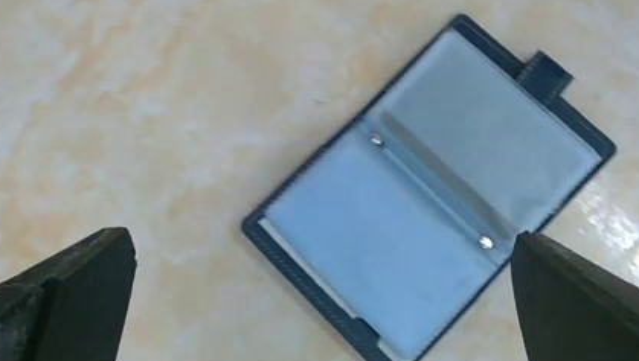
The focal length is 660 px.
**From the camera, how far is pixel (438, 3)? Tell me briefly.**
From the viewpoint of this photo, pixel (438, 3) is 0.338 m away.

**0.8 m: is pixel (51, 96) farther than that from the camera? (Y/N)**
N

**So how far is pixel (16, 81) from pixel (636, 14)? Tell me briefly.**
Between pixel (16, 81) and pixel (636, 14), the distance is 0.324 m.

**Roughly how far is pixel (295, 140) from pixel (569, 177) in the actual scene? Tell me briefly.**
The 3D distance between pixel (295, 140) and pixel (569, 177) comes to 0.133 m.

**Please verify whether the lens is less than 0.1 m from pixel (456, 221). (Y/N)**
N

